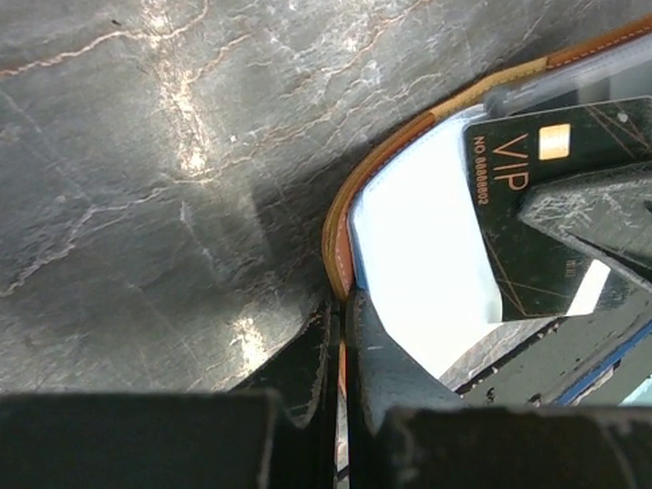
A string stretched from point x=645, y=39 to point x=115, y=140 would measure 151 mm.
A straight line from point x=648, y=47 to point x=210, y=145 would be 132 mm long.
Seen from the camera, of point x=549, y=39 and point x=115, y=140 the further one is point x=549, y=39.
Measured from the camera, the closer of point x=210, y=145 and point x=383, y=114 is point x=210, y=145.
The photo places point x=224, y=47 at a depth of 112 mm.
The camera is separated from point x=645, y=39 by 151 mm.
